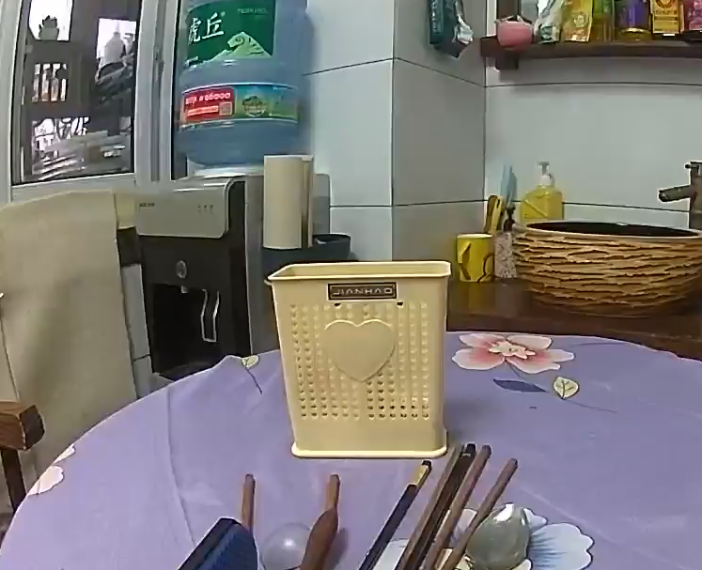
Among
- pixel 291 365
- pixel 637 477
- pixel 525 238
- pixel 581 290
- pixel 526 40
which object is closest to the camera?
pixel 637 477

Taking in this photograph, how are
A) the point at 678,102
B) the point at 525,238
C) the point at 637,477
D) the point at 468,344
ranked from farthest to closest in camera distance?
the point at 678,102 → the point at 525,238 → the point at 468,344 → the point at 637,477

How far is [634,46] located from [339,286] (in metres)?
1.009

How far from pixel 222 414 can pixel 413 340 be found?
0.242m

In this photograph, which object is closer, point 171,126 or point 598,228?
point 598,228

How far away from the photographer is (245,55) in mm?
1049

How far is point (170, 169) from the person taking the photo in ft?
4.303

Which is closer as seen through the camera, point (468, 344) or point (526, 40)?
point (468, 344)

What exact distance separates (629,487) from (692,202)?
901 mm

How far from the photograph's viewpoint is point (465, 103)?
1316 mm

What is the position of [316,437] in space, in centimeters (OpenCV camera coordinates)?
(-3.2, 12.6, 47.6)

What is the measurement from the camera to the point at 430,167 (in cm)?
123.0

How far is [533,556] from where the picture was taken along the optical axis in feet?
1.024

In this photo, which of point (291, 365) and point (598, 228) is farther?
point (598, 228)

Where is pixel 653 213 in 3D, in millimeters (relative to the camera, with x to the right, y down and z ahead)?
(673, -178, 1175)

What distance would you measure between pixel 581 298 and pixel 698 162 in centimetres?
45.0

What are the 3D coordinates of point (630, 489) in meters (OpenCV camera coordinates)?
(0.200, 0.149, 0.365)

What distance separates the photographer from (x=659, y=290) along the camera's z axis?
0.853 meters

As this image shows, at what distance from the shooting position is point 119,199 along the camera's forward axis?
1.192 meters

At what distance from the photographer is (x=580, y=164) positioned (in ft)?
4.171

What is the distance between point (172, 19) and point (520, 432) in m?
1.227

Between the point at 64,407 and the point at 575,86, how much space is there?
134.5 cm

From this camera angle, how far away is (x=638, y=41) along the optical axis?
41.73 inches
